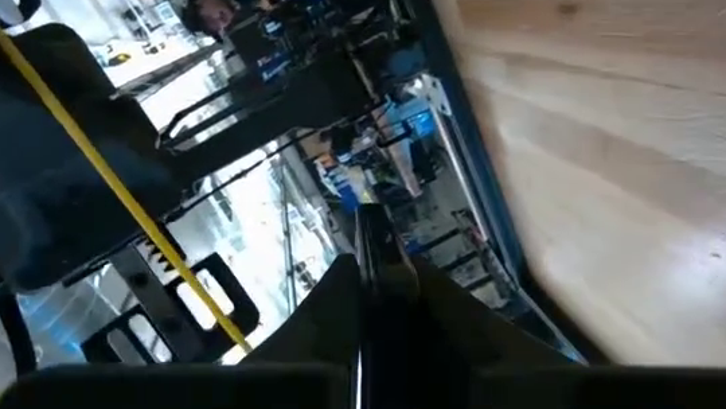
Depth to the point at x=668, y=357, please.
Looking through the camera, the point at x=668, y=357 is about 0.362 m away.
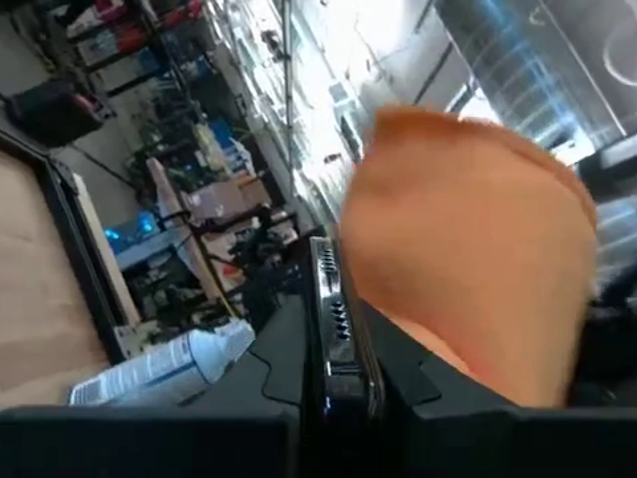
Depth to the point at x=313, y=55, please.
Looking through the camera, the point at x=313, y=55 is about 4.951 m away.
